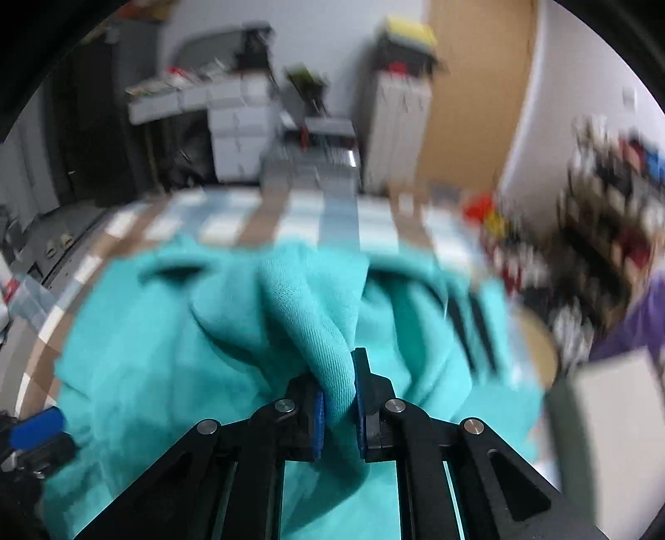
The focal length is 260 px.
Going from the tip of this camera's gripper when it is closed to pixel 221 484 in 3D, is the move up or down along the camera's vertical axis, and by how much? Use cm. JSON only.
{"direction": "down", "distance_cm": 1.9}

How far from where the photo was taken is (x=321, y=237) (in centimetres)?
41.8

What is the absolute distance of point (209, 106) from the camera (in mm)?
1008

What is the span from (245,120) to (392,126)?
796 mm

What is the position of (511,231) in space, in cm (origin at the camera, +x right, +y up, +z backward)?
(105.1, 35.0, -129.4)

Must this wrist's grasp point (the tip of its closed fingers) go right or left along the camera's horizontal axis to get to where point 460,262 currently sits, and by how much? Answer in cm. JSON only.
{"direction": "right", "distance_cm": 21.2}

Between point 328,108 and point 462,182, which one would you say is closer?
point 328,108

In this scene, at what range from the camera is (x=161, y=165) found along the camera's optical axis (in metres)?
1.324

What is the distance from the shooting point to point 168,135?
4.519ft

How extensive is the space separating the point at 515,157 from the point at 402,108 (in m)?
1.312

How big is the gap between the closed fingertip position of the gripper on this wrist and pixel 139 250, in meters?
0.412

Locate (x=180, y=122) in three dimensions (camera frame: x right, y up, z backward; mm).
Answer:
(-1203, 1254, -1350)

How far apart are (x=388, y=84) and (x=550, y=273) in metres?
1.349

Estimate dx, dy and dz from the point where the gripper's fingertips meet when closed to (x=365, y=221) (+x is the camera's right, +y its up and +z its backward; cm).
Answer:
(4.6, 16.3, -34.3)

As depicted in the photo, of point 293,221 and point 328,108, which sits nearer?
point 293,221

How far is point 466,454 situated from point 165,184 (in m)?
2.056

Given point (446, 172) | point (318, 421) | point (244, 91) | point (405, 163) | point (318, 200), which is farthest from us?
point (446, 172)

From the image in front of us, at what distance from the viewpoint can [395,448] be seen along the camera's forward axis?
0.065 m

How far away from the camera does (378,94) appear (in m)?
1.009

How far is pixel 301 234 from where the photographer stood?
0.417 metres

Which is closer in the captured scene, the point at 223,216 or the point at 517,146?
the point at 223,216

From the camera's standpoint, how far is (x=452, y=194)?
1.822 m

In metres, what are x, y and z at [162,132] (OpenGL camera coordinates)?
(-1.325, 1.165, -1.299)

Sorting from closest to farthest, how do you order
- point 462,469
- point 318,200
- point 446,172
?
point 462,469 → point 318,200 → point 446,172

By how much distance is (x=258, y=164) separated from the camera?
1299 mm

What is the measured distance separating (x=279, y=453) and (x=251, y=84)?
1514 mm

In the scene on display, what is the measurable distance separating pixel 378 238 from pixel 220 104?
1293 millimetres
